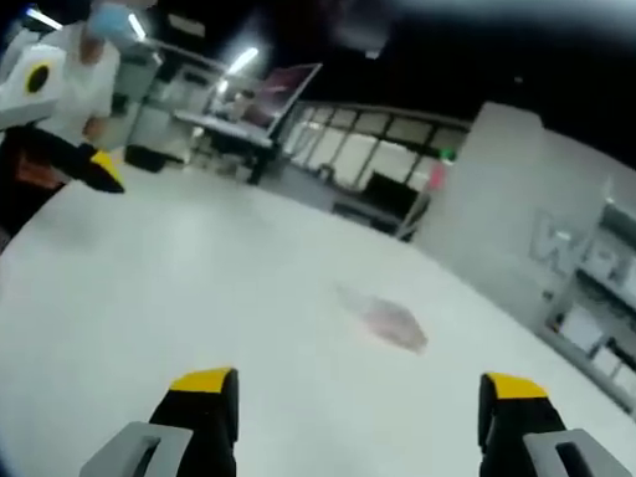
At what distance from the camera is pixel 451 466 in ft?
0.40

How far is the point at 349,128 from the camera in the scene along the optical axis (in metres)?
4.67

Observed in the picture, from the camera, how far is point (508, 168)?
2.14m

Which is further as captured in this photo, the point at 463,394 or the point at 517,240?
the point at 517,240

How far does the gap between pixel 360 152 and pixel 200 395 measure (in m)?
4.67

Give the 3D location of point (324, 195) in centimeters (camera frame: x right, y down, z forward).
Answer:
(5.8, -38.1, 232.0)

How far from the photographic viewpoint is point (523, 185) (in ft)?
6.61

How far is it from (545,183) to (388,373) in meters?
2.80

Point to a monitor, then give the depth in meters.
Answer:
(280, 95), 0.650 meters

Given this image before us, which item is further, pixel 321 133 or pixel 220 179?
pixel 321 133

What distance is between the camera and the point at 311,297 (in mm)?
300

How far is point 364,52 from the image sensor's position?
1.664 ft

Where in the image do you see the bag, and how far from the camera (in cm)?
[390,319], 33.6 cm

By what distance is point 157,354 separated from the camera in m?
0.13

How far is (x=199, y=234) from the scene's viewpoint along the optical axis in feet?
1.02

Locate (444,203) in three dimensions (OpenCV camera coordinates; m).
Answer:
(1.354, -0.399, 2.604)

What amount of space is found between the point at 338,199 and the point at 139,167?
205.3 centimetres

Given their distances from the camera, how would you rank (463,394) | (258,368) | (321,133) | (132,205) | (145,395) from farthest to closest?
(321,133) > (132,205) > (463,394) > (258,368) > (145,395)

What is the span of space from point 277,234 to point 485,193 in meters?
2.61
